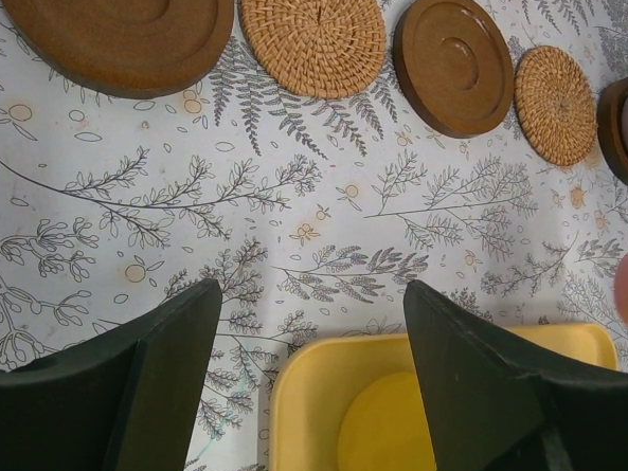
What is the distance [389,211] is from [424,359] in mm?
158

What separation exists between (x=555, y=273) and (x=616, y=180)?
0.443 ft

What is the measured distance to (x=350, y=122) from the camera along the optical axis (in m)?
0.264

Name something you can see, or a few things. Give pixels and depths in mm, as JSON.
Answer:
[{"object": "free coaster", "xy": [555, 105], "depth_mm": 350}]

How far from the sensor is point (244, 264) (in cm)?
22.7

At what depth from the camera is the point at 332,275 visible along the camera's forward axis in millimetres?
249

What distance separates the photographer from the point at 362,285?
257 mm

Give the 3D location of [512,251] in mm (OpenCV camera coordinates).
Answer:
(155, 13, 318)

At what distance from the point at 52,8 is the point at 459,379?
0.745ft

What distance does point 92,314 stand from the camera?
0.193 m

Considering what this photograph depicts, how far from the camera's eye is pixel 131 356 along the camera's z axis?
0.082 metres

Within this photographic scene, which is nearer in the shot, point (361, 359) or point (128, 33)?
point (128, 33)

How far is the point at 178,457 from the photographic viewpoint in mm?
105

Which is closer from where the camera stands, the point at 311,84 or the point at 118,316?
the point at 118,316

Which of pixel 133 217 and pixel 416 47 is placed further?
pixel 416 47

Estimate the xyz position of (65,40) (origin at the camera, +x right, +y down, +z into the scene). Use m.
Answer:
(-0.115, -0.090, 0.190)

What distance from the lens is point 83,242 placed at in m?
0.194

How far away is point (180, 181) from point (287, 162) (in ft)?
0.205
